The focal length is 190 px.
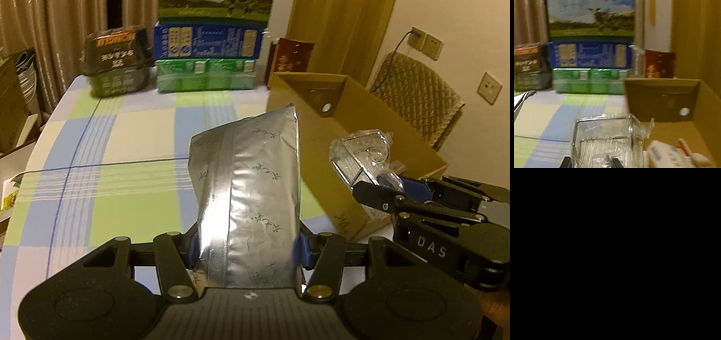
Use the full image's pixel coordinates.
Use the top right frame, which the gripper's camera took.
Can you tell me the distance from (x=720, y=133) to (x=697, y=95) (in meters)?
0.14

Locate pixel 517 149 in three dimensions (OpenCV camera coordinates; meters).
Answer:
(-0.234, 0.151, 0.408)

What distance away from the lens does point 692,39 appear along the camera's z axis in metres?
0.79

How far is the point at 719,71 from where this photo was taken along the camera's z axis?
0.84 meters

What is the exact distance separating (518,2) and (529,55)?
1109 mm

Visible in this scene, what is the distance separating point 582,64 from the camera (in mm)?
641

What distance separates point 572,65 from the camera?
0.64 meters

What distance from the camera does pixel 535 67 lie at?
0.65 metres

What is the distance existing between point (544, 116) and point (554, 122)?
4.8cm

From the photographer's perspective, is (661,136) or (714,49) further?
(714,49)

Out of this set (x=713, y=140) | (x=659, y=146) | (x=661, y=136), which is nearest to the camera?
(x=659, y=146)

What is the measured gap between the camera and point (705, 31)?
77.1 cm

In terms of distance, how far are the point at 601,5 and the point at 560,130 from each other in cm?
37.7

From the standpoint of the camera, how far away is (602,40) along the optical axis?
60.4cm

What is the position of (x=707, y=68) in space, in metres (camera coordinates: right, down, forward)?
(0.410, -0.081, 0.833)

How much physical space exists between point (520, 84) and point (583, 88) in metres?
0.24

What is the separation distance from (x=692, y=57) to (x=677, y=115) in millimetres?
392

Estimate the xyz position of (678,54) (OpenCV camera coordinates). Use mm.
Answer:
(262, -131, 815)

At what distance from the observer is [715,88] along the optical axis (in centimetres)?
87.0

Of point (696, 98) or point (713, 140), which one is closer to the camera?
point (713, 140)

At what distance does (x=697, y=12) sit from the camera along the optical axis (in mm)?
742

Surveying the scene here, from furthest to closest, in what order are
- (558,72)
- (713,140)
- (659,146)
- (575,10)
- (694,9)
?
(694,9), (558,72), (575,10), (713,140), (659,146)
